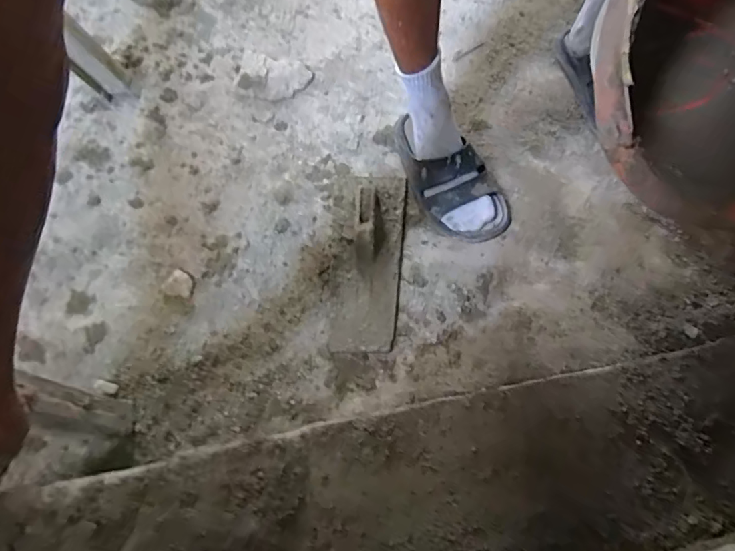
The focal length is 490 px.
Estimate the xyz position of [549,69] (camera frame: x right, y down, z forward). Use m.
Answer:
(0.331, -0.376, 0.860)

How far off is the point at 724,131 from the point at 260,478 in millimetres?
633

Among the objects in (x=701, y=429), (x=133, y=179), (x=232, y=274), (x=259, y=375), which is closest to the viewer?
(x=701, y=429)

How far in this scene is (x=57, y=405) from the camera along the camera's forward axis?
54.3cm

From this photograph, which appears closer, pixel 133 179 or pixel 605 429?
pixel 605 429

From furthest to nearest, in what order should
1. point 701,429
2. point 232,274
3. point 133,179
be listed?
point 133,179 → point 232,274 → point 701,429

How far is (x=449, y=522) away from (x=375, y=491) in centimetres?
8.0

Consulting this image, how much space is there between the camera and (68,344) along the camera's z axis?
701 millimetres

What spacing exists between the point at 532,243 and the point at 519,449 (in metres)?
0.327

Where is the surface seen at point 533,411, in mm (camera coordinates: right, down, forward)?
(181, 148, 516)

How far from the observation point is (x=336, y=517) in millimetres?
489

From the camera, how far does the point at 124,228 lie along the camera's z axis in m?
0.770

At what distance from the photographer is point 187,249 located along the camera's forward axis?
754mm

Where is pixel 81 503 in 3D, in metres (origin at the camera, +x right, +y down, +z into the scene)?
(-0.276, 0.222, 0.506)

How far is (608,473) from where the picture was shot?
1.580ft

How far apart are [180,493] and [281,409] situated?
15.7 centimetres

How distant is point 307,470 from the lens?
1.664 feet

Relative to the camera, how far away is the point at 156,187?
80.4cm

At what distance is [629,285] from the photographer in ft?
2.200

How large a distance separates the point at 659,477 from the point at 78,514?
0.579 m

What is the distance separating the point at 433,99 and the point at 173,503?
0.571 m

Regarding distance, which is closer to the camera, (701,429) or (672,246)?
(701,429)

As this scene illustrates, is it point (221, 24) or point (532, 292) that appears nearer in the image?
point (532, 292)
